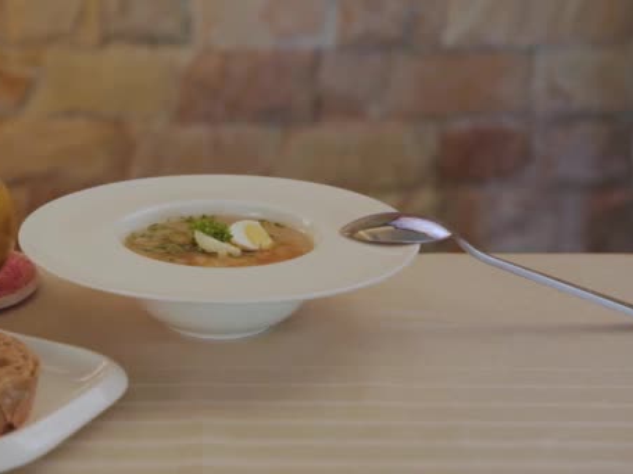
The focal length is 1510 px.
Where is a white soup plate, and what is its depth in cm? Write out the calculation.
Position in the image: (197, 288)
Edges: (20, 241), (414, 255)
Size in the image = sqrt((414 - 20)^2 + (255 - 241)^2) = 394 px
True size ≈ 26.3 cm
Distance = focal length * true size / size in the image = 1510 * 26.3 / 394 = 100.8 cm
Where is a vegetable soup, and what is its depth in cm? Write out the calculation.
Position in the image: (220, 241)
Edges: (125, 240), (313, 244)
Size in the image = sqrt((313 - 125)^2 + (244 - 240)^2) = 188 px
True size ≈ 13.1 cm
Distance = focal length * true size / size in the image = 1510 * 13.1 / 188 = 105.2 cm
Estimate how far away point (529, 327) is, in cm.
106.2
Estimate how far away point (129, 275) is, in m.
0.961
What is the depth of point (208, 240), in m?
1.042
